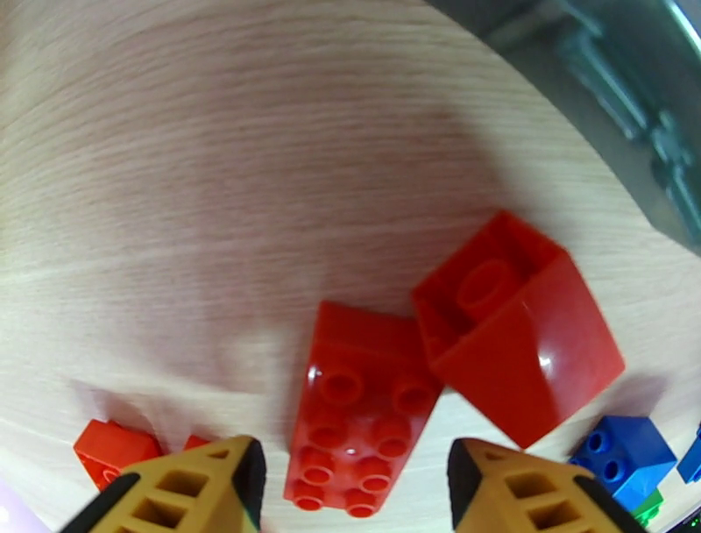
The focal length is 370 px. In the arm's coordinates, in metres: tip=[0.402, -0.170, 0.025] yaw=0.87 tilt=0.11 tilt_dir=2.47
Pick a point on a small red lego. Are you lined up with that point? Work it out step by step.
Small red lego: pixel (371, 393)
Going straight down, the gripper lands at: (362, 454)
Offset right in the picture ≈ 0.001 m
Offset up in the picture ≈ 0.025 m
Picture right, in the arm's axes = (cos(yaw), sin(yaw)) = (cos(0.87), sin(0.87)) = (0.645, 0.764)
Picture up, in the arm's axes = (-sin(yaw), cos(yaw)) = (-0.764, 0.645)
Move = offset right × picture right + offset up × picture up = 0.001 × (0.645, 0.764) + 0.025 × (-0.764, 0.645) = (-0.018, 0.017) m
New position = tip + move = (0.402, -0.170) + (-0.018, 0.017) = (0.384, -0.153) m
Distance to move = √((-0.018)² + 0.017²) = 0.025 m
Lined up (within 0.02 m)? 0.025 ≥ 0.02, so no
